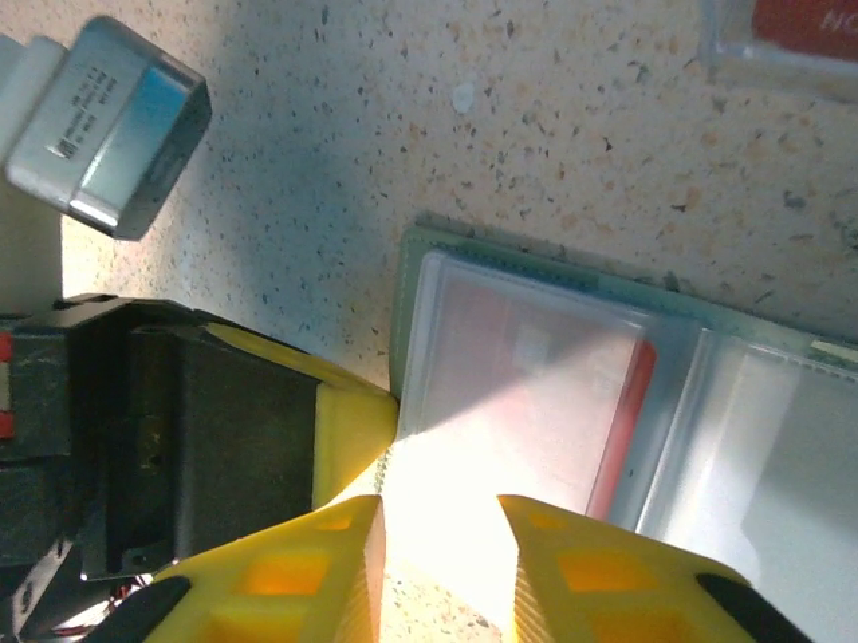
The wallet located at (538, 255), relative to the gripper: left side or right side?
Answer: Right.
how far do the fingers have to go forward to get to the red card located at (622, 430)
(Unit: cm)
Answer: 2.4 cm.
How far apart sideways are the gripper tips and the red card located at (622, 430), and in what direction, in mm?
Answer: Right: 40 mm.
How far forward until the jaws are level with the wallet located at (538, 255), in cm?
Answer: 5.8 cm.
